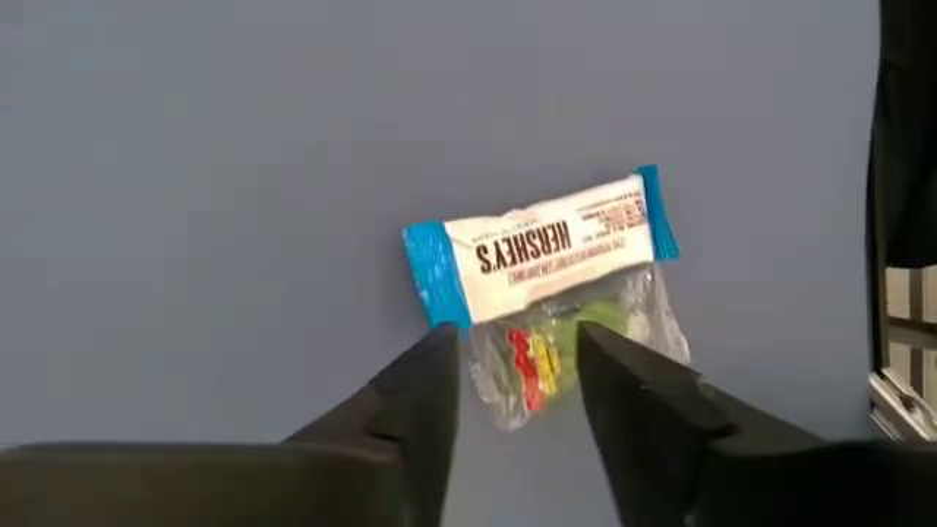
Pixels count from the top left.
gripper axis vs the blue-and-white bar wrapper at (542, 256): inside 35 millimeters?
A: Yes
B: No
A
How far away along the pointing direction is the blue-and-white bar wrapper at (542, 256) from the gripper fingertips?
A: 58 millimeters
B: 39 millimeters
B
